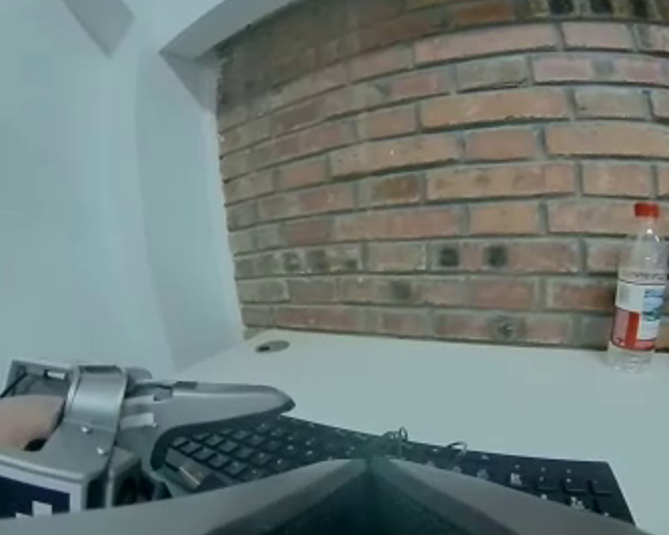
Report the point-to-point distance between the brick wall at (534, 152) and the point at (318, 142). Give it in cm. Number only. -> 36.0
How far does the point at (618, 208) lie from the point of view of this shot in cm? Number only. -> 31.6
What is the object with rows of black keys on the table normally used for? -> It is a keyboard, normally used for typing into a computer.
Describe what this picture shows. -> A white table against a brick wall holds a black keyboard and a clear plastic bottle with a red cap, with grey gripper parts in the foreground.
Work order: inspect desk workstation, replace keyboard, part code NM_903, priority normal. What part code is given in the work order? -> The part code is NM_903.
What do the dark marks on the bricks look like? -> They are dark, roughly round smudges or spots scattered on some of the bricks.
